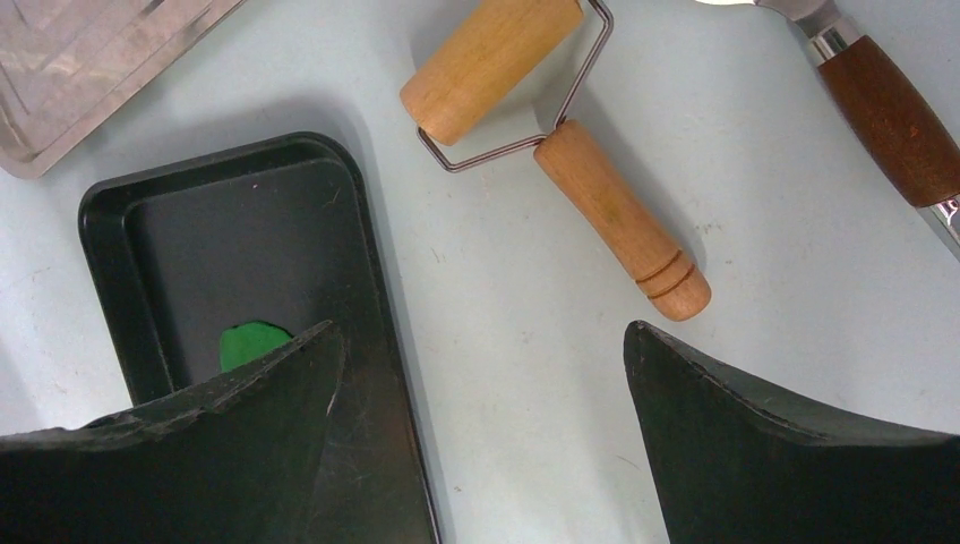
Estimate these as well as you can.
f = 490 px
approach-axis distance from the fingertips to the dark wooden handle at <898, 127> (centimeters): 9.7
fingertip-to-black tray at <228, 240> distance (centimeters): 27.3
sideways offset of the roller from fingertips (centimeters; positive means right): 1.3
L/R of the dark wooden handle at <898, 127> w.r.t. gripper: right
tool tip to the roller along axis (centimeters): 14.8
